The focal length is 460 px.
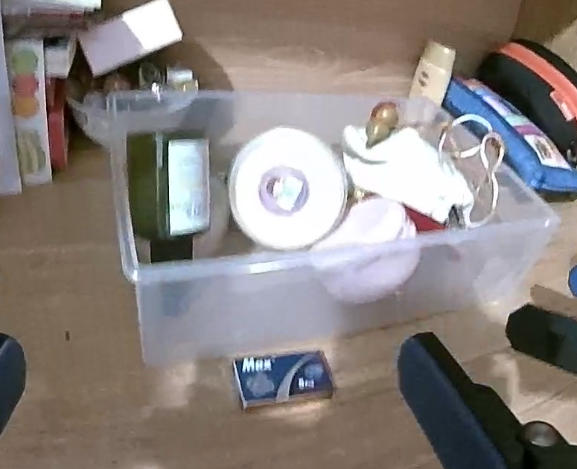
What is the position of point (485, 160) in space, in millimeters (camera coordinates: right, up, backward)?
(143, 50, -306)

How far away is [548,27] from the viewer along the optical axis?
1.472ft

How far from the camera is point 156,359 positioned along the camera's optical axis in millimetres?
214

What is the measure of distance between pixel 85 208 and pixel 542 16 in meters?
0.542

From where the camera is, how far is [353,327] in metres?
0.256

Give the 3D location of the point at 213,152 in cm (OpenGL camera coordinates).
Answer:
(-5.5, 6.1, -33.5)

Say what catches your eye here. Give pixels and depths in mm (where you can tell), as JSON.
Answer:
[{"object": "clear plastic bin", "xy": [331, 301]}, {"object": "blue box", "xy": [282, 380], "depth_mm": 219}]

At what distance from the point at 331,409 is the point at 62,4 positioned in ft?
0.908

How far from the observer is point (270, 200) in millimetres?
258

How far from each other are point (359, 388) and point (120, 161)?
0.170 meters

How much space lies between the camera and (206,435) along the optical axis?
194 mm

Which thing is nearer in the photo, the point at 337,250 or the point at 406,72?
the point at 337,250

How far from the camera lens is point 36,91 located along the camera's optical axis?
254 millimetres

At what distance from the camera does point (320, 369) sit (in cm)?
22.9

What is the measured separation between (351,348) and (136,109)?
0.201 metres

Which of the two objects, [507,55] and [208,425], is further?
[507,55]

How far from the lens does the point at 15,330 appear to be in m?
0.206

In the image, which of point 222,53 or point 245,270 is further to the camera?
point 222,53
